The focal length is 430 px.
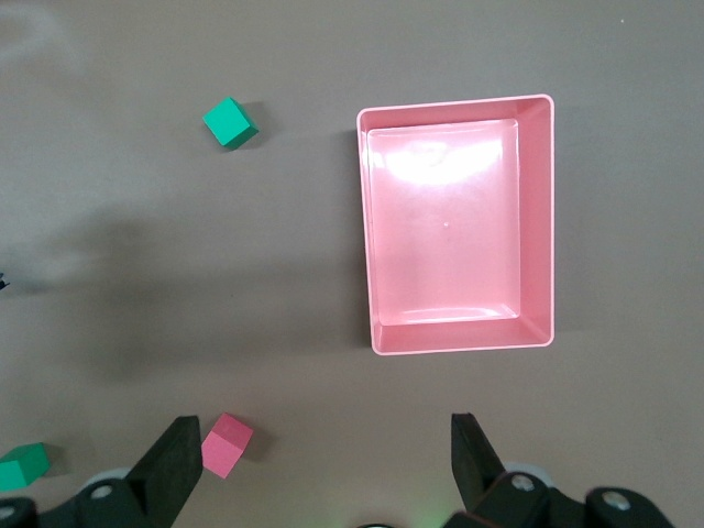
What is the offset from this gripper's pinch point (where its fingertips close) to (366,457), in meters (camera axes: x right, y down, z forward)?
(0.031, 0.262, 0.549)

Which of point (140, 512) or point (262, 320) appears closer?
point (140, 512)

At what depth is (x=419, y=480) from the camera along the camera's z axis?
71.5cm

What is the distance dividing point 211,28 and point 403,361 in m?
0.58

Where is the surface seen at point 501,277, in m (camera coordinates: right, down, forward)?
(0.224, 0.018, 0.650)

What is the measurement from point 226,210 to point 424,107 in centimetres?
33.0

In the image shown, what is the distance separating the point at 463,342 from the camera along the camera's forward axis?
0.59 m

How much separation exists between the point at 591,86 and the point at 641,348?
403mm

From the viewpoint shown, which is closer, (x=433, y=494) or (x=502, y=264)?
(x=502, y=264)

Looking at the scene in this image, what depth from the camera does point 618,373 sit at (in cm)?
66.6

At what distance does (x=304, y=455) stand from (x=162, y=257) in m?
0.40

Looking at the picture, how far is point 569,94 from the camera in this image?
0.60m

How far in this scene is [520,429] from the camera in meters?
0.69

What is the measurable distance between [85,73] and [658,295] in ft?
3.04

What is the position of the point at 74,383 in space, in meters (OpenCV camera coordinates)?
(-0.477, 0.200, 0.718)

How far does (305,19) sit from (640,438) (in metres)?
0.83

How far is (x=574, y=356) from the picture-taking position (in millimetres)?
665

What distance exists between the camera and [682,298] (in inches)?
25.22

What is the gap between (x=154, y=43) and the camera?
61.8 centimetres

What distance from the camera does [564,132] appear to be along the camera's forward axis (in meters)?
0.61

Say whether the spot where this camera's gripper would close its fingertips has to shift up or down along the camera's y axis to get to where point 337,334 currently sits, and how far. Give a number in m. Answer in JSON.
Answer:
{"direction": "down", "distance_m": 0.050}

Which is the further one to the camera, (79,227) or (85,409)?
(85,409)

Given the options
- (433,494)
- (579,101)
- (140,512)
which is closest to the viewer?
(140,512)

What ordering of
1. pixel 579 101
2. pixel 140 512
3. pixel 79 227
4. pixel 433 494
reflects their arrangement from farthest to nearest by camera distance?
pixel 433 494 > pixel 79 227 > pixel 579 101 > pixel 140 512

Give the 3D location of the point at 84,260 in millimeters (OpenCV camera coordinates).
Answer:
(-435, -9, 680)

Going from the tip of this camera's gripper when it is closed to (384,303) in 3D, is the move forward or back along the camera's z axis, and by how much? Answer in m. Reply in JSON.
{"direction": "forward", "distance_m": 0.504}

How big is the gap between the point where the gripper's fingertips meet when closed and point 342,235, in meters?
0.50
